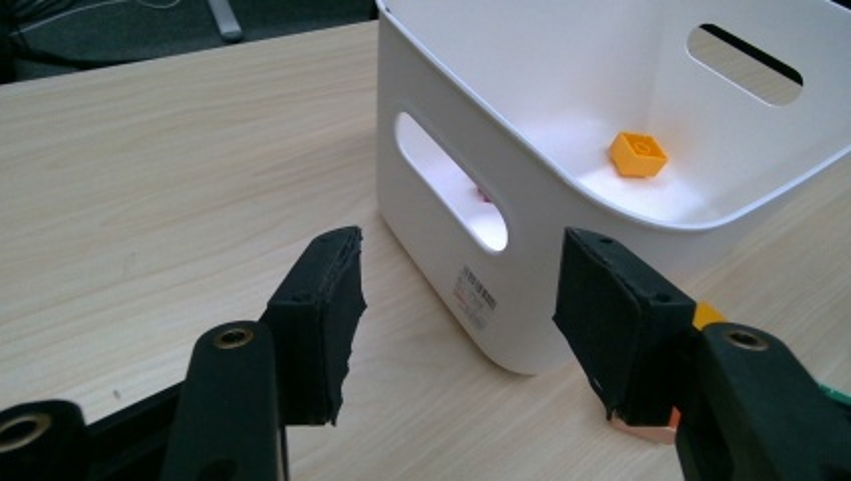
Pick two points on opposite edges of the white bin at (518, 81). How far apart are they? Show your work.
Actual size ≈ 19.4 cm
Edge pixels: (378, 187), (793, 187)
Apparent size = 793 - 378 = 415 px
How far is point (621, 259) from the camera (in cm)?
8.6
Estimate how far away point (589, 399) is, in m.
0.24
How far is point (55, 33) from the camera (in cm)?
141.9
